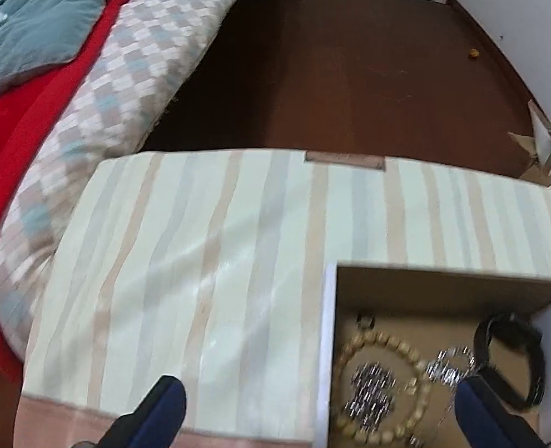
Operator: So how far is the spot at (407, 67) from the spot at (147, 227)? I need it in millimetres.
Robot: 1250
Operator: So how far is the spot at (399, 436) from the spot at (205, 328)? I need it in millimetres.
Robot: 149
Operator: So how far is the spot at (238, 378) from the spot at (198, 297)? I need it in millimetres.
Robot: 66
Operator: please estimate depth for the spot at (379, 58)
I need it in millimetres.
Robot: 1204
